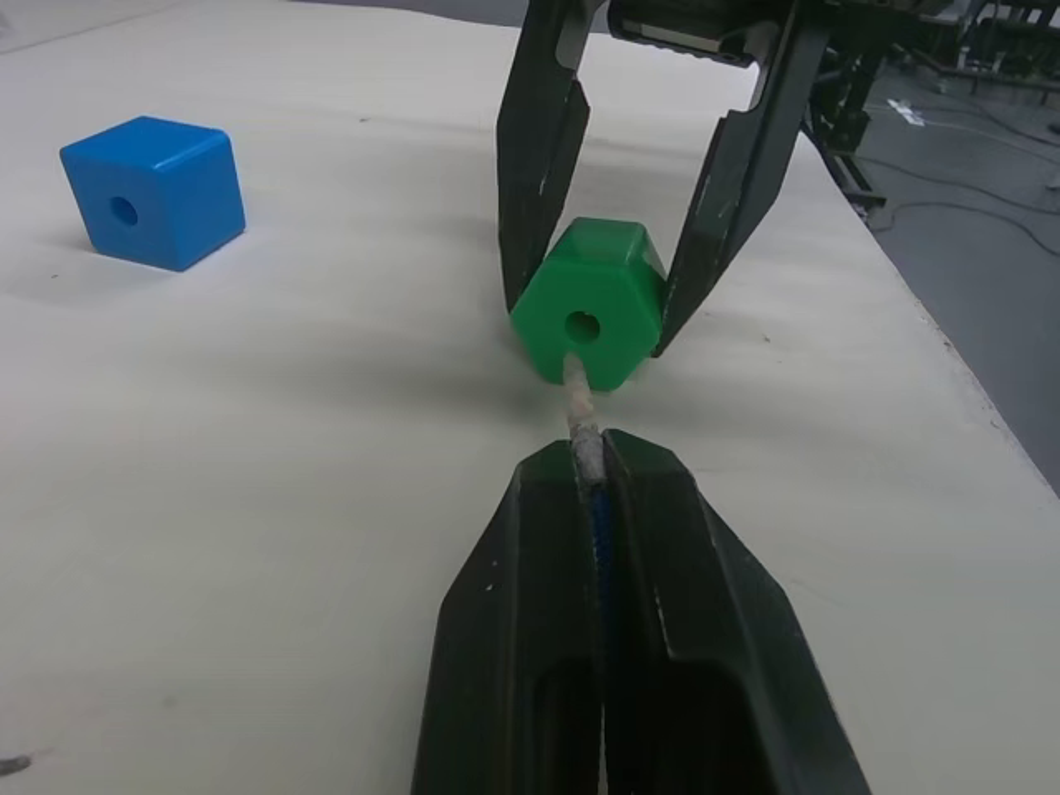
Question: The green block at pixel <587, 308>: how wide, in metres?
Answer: 0.029 m or so.

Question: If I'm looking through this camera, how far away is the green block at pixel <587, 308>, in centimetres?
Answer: Maybe 13.2 cm.

